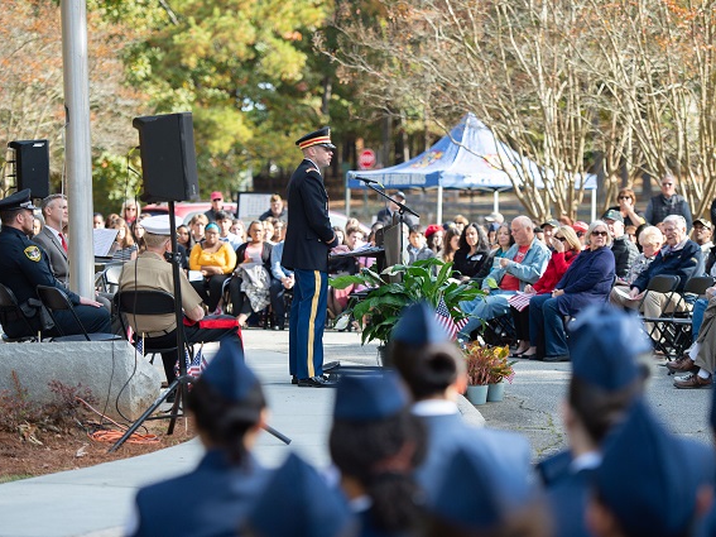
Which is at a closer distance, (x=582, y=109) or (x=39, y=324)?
(x=39, y=324)

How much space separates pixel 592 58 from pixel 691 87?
1.83 meters

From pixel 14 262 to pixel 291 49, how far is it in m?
33.3

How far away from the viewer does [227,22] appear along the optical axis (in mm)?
40806

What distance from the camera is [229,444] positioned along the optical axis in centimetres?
357

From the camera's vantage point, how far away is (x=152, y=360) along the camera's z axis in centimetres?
1221

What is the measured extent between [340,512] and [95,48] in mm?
35125

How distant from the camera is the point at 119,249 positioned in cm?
1959

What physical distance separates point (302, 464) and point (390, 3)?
23.4 metres

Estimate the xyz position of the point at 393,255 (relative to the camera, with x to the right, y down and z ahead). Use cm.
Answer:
(34, -12, 1276)

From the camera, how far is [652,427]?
111 inches

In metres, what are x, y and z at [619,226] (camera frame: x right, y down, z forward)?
(3.44, -0.55, 17.21)

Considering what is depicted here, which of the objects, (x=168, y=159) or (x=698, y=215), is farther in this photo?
(x=698, y=215)

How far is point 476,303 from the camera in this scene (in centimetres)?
1653

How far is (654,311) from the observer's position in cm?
1500

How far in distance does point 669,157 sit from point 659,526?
71.2 feet

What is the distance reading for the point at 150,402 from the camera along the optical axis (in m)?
10.6

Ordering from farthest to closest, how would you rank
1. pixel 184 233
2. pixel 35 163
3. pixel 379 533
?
pixel 184 233 > pixel 35 163 > pixel 379 533

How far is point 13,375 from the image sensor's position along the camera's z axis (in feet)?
32.9

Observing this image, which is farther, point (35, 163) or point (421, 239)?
point (421, 239)

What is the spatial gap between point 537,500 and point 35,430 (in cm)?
784

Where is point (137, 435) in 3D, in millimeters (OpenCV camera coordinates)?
(-1655, 1249, 9843)

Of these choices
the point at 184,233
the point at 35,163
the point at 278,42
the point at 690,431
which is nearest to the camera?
the point at 690,431
